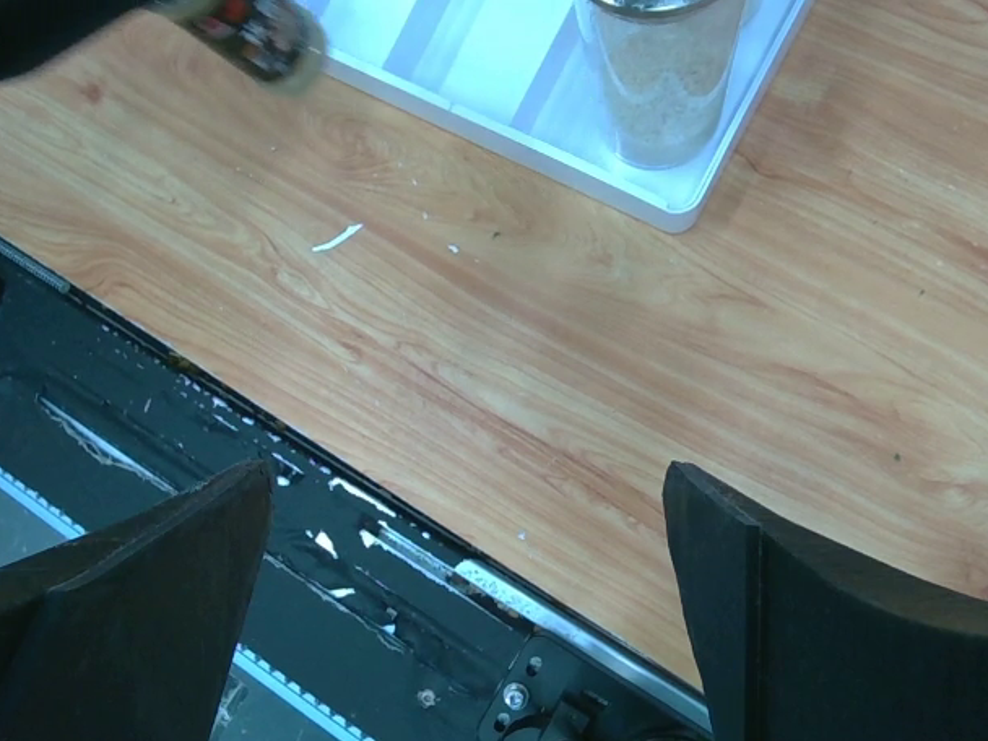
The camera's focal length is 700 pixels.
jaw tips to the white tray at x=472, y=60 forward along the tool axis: 0.312 metres
